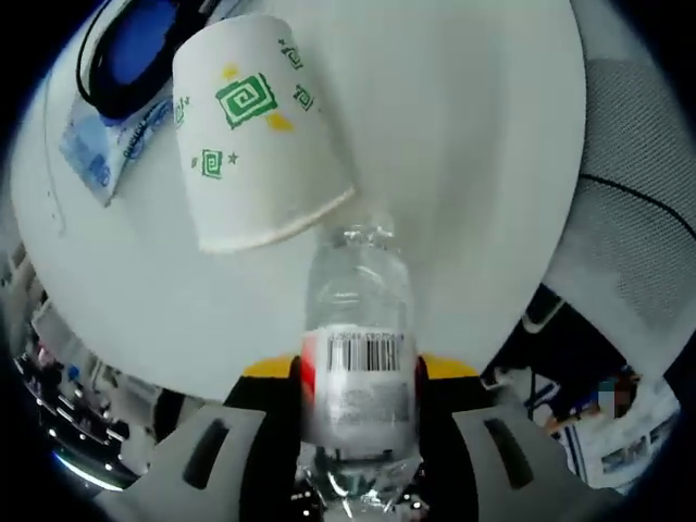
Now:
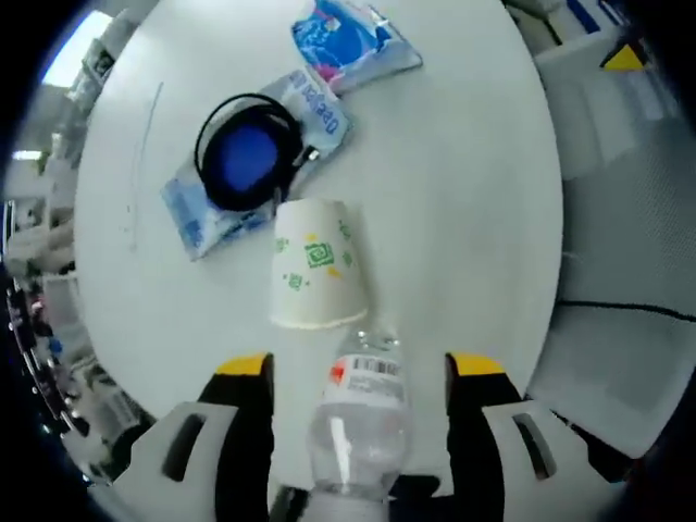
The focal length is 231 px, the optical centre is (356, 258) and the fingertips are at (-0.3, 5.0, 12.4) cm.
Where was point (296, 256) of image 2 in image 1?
[205, 117]
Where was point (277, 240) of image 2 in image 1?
[176, 108]
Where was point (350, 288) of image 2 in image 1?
[315, 148]
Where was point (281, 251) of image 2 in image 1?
[182, 122]
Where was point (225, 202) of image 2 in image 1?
[118, 107]
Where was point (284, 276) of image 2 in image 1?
[193, 162]
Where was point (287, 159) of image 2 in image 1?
[190, 7]
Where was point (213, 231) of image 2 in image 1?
[117, 154]
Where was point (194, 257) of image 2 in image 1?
[106, 199]
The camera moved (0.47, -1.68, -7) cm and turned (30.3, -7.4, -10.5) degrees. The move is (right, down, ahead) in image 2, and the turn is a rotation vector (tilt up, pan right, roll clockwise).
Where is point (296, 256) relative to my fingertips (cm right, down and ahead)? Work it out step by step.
Same point in image 1: (205, 117)
Lens distortion: too large to triangulate
Depth: about 14.1 cm
Right of the camera: about -3.8 cm
Down from the camera: about -0.2 cm
From the fingertips = (right, down, depth) - fingertips = (-3.8, -0.2, 14.1) - (-0.3, 5.0, 12.4) = (-3.5, -5.2, 1.7) cm
Between the fingers? no
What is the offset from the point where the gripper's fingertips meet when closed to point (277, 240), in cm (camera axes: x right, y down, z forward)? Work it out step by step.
Same point in image 1: (176, 108)
Lens distortion: too large to triangulate
Depth: about 15.0 cm
Right of the camera: about -5.3 cm
Down from the camera: about -1.2 cm
From the fingertips = (right, down, depth) - fingertips = (-5.3, -1.2, 15.0) - (-0.3, 5.0, 12.4) = (-5.0, -6.2, 2.6) cm
Between the fingers? no
